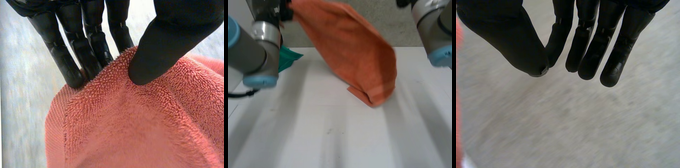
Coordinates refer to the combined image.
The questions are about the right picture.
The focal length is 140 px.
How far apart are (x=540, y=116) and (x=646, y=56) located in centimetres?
51.4

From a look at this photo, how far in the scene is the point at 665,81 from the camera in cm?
56.2

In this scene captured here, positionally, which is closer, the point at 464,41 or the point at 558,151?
the point at 558,151

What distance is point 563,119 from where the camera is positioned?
546mm

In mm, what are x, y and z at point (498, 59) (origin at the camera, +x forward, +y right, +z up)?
(621, -311, 107)

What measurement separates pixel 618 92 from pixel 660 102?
0.171 metres

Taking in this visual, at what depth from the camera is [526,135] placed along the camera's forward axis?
0.539 m

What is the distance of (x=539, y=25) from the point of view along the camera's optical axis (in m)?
0.652

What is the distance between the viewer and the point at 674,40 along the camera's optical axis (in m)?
0.604

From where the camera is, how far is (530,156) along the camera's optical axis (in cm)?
52.1

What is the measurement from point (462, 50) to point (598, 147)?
2.416 feet

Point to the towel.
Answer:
(457, 126)

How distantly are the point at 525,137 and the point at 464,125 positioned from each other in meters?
0.263

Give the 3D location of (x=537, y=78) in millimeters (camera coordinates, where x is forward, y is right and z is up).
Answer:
(590, -124, 18)

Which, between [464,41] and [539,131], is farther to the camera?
[464,41]

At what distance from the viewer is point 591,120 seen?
540 millimetres

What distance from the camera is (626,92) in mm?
559
